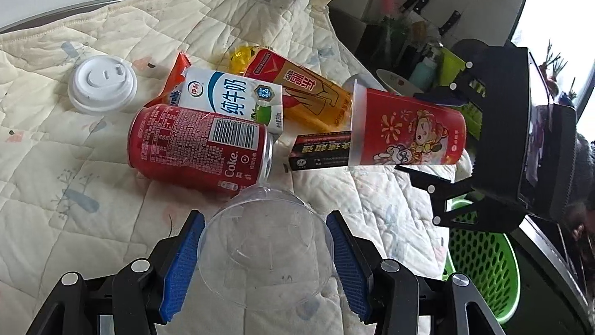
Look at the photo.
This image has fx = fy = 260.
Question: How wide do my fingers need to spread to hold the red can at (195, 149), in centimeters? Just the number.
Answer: 6.2

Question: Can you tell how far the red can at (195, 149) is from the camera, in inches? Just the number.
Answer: 7.1

